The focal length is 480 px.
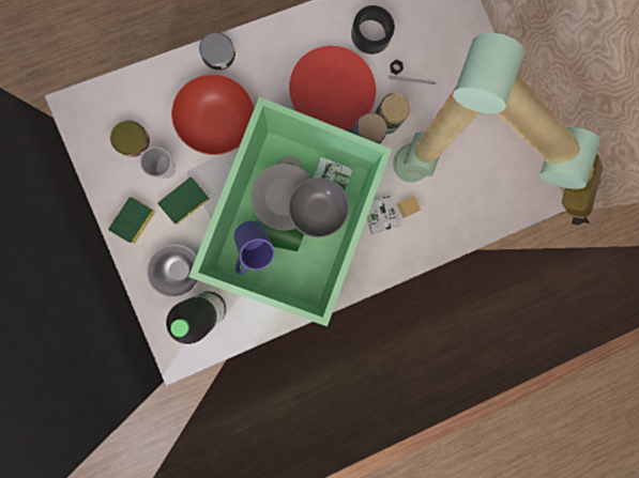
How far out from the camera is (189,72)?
4.021 feet

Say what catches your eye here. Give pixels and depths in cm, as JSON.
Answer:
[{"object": "plate", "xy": [276, 194], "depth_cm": 114.4}, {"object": "bowl", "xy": [171, 271], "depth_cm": 120.4}, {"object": "can", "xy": [393, 110], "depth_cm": 114.1}, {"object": "bottle", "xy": [195, 317], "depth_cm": 94.4}]

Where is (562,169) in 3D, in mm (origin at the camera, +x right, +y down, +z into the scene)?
(393, -113, 760)

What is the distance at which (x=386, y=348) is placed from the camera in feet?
3.787

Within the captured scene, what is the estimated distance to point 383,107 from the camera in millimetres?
1140

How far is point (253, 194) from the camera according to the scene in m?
1.122

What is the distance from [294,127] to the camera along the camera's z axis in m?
1.094

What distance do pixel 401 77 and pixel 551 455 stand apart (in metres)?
1.869

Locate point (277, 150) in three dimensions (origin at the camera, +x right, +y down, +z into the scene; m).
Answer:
(-0.106, -0.227, 1.229)

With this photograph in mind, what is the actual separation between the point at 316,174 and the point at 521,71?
60.2 cm

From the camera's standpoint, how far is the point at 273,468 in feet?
2.479

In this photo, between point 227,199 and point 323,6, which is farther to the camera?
point 323,6

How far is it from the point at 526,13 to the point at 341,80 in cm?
46.8

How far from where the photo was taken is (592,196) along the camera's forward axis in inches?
35.21

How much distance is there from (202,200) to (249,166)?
150mm

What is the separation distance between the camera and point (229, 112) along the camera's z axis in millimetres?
1224

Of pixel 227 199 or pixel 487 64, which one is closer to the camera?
pixel 487 64

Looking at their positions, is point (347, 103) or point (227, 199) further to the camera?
point (347, 103)
